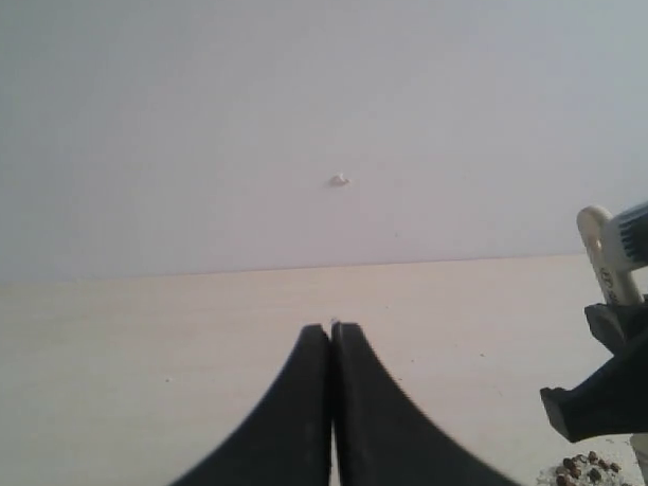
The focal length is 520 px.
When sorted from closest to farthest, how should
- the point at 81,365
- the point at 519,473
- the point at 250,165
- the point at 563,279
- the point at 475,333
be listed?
the point at 519,473 → the point at 81,365 → the point at 475,333 → the point at 250,165 → the point at 563,279

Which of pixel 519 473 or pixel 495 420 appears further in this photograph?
pixel 495 420

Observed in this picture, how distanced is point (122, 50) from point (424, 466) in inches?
23.55

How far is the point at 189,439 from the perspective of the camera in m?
0.42

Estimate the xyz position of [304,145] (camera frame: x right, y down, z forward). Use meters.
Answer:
(-0.025, -0.122, 0.646)

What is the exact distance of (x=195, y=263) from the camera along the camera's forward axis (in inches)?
27.19

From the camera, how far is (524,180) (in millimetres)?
722

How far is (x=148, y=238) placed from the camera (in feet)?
2.18

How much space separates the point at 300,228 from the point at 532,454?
387 millimetres

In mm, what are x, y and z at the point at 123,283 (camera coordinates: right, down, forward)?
(-255, 51, 669)

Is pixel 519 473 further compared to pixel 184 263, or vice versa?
pixel 184 263

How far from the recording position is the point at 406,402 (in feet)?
0.28

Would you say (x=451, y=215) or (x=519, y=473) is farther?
(x=451, y=215)

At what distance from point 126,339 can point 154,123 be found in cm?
24.5

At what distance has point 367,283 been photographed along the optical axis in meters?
0.68

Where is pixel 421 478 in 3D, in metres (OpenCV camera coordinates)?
(0.011, 0.027, 0.063)

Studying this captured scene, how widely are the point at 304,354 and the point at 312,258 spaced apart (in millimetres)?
618

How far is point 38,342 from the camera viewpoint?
54.1 centimetres

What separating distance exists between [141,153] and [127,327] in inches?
7.99

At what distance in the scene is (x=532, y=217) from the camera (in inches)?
29.59

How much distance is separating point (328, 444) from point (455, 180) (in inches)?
25.71

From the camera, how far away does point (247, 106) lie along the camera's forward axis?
61.3 centimetres

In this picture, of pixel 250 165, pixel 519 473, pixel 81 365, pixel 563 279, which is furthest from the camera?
pixel 563 279
